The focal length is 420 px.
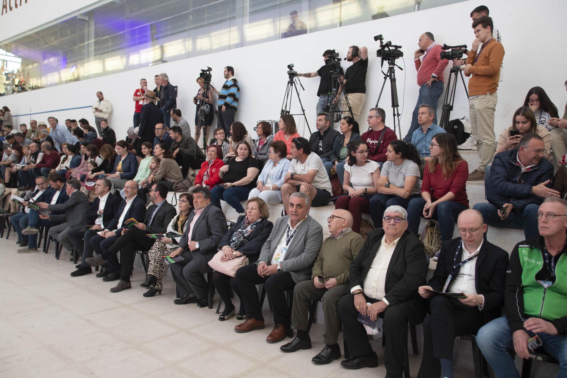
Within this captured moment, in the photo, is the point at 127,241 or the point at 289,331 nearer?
the point at 289,331

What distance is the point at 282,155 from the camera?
4.80 meters

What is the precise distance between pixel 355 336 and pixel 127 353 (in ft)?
5.23

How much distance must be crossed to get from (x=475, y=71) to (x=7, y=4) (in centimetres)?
1703

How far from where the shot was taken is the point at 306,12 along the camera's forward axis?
7156mm

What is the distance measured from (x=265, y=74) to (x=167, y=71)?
10.0 ft

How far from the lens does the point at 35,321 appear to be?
356 cm

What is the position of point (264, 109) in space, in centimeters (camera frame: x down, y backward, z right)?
(-146, -771, -34)

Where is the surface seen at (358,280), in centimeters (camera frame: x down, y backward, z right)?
(61, -283, 51)

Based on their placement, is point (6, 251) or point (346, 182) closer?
point (346, 182)

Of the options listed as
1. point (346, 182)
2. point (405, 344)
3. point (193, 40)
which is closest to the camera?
point (405, 344)

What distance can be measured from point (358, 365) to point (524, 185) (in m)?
1.77

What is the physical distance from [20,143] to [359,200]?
10212 millimetres

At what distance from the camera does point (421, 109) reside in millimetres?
4156

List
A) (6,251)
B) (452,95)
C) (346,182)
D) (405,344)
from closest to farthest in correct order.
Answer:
(405,344) → (346,182) → (452,95) → (6,251)

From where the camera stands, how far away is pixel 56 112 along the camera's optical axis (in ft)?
43.4

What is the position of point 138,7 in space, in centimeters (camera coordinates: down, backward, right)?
(-465, -1079, -371)

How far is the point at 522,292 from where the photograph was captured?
2.31 meters

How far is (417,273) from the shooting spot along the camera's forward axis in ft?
8.68

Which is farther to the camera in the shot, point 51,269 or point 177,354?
point 51,269

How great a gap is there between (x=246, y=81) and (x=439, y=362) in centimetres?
657

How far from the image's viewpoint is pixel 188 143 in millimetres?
6707

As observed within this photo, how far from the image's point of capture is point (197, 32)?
919 centimetres
